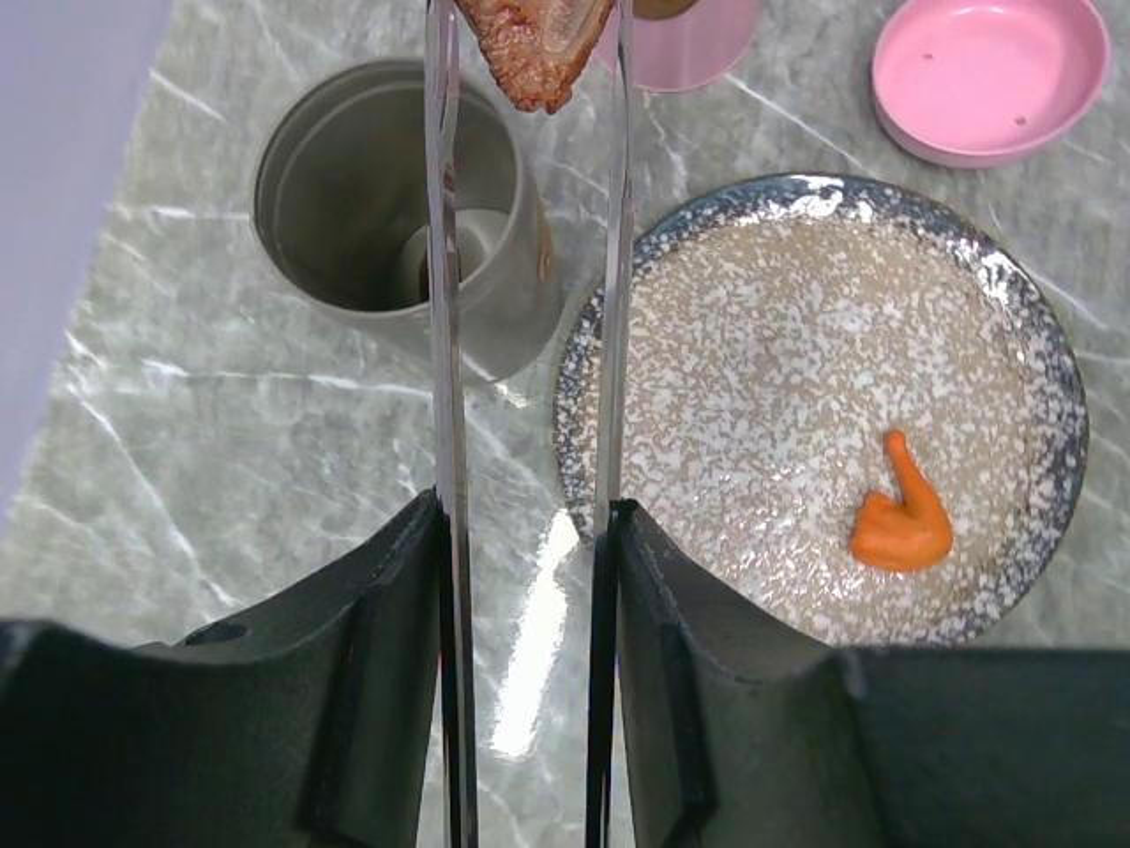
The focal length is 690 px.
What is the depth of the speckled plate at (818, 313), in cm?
35.5
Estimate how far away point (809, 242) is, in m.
0.386
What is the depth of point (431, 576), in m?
0.115
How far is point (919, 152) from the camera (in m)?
0.380
